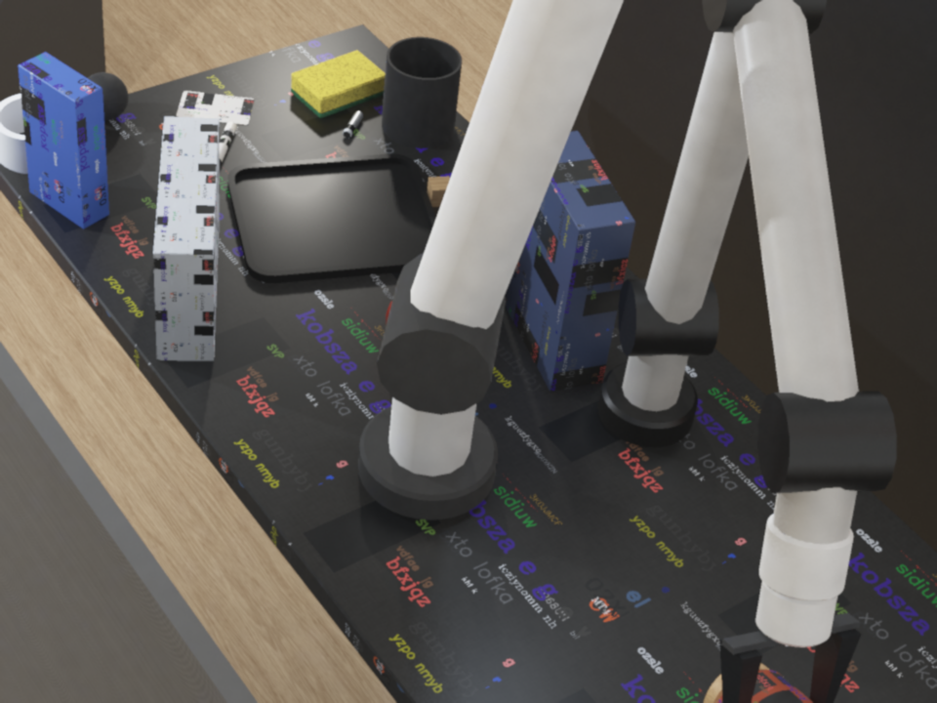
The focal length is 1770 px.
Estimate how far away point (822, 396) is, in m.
1.298
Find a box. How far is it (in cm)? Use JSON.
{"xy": [572, 271], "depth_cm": 171.4}
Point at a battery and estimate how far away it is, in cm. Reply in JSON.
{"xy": [352, 124], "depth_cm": 211.3}
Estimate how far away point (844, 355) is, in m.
1.313
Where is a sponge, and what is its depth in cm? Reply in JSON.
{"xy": [338, 84], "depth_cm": 213.8}
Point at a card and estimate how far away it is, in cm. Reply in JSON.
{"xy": [216, 107], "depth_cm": 212.7}
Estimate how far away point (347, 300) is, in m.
1.899
